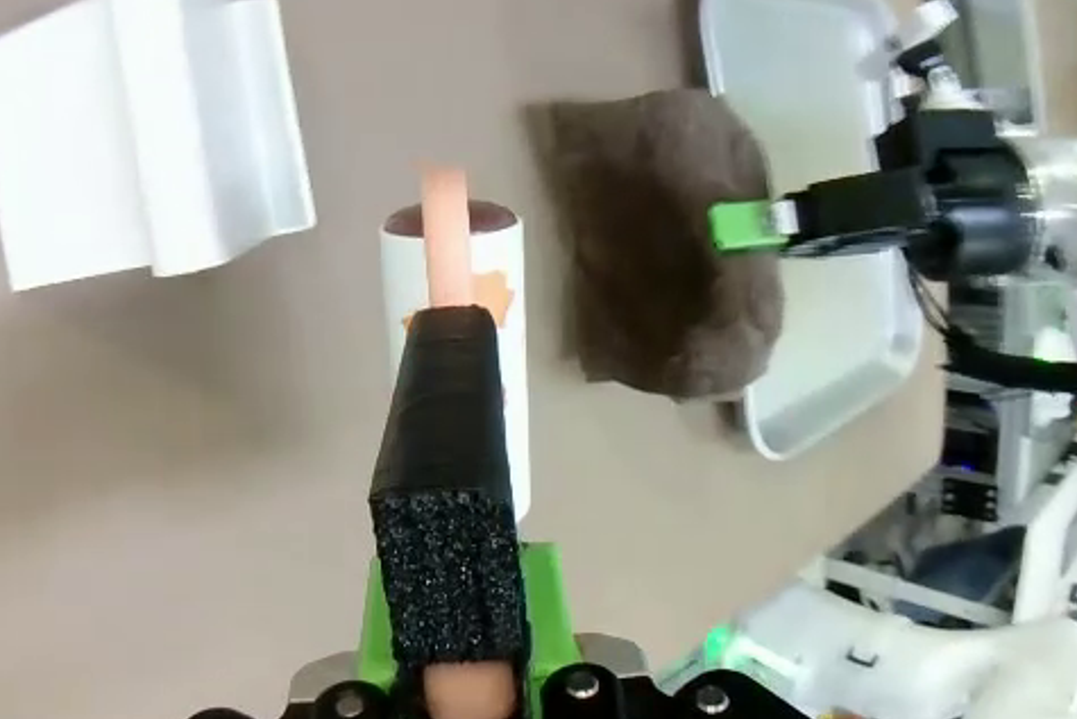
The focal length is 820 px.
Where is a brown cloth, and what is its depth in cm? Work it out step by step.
Position in the image: (676, 318)
Endpoints: (643, 95), (686, 398)
Size in the image = √((686 − 643)² + (398 − 95)²) = 306 px
Physical size ≈ 15.6 cm
Depth = focal length × physical size ÷ size in the image = 820 × 15.6 ÷ 306 = 41.8 cm
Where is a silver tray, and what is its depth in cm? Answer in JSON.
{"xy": [787, 44], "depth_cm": 57.6}
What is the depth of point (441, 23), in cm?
39.7
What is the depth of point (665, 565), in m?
0.561
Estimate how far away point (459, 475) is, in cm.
10.8
